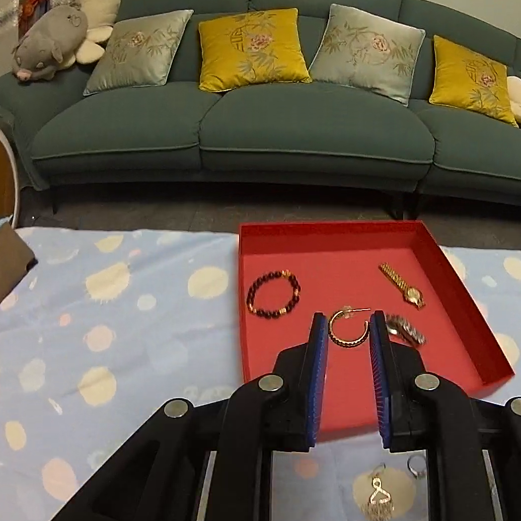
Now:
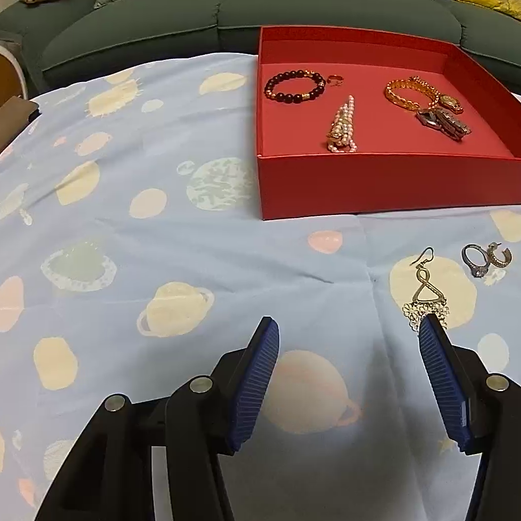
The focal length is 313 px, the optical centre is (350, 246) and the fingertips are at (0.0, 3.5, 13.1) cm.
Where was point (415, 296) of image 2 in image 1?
[370, 498]
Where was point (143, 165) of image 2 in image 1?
[154, 382]
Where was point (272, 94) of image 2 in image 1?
[253, 309]
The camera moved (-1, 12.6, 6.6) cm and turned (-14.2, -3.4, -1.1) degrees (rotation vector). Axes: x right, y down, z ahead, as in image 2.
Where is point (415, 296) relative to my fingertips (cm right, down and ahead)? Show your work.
Match in image 1: (370, 498)
Lens distortion: too large to triangulate
Depth by eye ≈ 17.1 cm
Right of the camera = (x - centre x) * depth / focal length = (415 - 350) * 17.1 / 313 = 3.6 cm
Down from the camera = (y - centre y) * depth / focal length = (296 - 246) * 17.1 / 313 = 2.7 cm
From the fingertips = (right, down, depth) - fingertips = (3.6, 2.7, 17.1) - (0.0, 3.5, 13.1) = (3.6, -0.8, 4.0) cm
If I closed now, would that point be between the fingertips? no
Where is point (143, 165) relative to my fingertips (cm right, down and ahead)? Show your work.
Match in image 1: (154, 382)
Lens distortion: too large to triangulate
Depth by eye ≈ 19.9 cm
Right of the camera ≈ -16.1 cm
Down from the camera ≈ -6.3 cm
From the fingertips = (right, down, depth) - fingertips = (-16.1, -6.3, 19.9) - (0.0, 3.5, 13.1) = (-16.1, -9.8, 6.8) cm
If I closed now, would that point be between the fingertips? no
